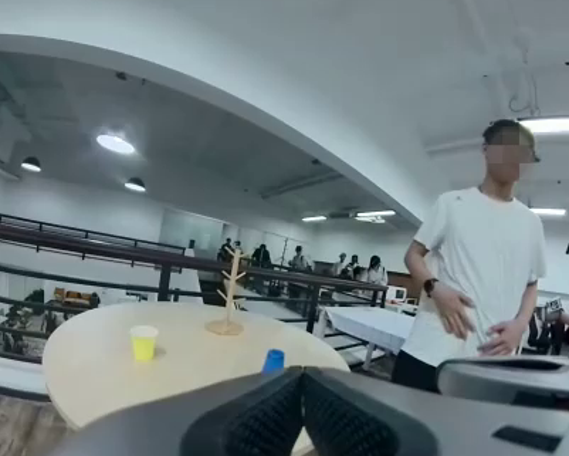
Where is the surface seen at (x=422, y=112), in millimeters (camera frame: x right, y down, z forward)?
(1928, -1745, 2626)

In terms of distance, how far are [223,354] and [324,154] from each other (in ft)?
6.12

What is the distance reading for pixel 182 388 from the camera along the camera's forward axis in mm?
373

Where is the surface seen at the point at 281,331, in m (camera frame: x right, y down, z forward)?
(-0.019, 0.477, 0.914)

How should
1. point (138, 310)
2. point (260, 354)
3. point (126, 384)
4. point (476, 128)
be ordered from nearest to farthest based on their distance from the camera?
point (126, 384), point (260, 354), point (138, 310), point (476, 128)

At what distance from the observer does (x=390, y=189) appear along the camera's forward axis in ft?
8.44

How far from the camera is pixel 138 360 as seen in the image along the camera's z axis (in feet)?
1.43

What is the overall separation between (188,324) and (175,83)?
1544mm

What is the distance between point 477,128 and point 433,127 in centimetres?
68.8

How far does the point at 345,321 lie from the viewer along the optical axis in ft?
4.48

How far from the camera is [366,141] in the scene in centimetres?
231.1

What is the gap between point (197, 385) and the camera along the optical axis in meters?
0.40

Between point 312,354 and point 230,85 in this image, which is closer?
point 312,354

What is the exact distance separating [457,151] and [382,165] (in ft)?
6.22

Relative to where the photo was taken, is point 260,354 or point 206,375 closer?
point 206,375

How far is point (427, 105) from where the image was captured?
8.070ft

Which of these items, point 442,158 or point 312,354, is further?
point 442,158

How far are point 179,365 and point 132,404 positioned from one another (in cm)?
19.1

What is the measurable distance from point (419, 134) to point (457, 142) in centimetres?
65.0

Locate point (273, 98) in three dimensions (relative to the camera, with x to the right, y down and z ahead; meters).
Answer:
(-0.102, -1.027, 1.616)

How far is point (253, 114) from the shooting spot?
5.283ft

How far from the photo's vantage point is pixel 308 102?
5.985 feet

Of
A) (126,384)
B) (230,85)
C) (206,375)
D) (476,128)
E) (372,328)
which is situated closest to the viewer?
(126,384)
